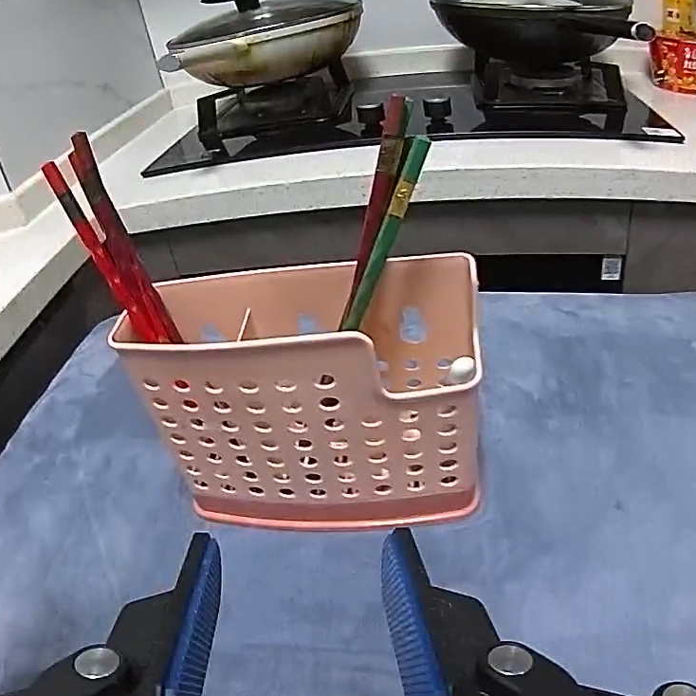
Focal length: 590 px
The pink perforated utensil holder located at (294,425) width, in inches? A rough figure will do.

~7 in

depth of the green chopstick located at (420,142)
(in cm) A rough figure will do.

~23 cm

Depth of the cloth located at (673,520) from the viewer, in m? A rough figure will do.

~0.30 m

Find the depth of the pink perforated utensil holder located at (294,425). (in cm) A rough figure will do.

~30 cm

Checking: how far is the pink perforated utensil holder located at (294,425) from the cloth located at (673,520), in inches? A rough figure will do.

~9 in

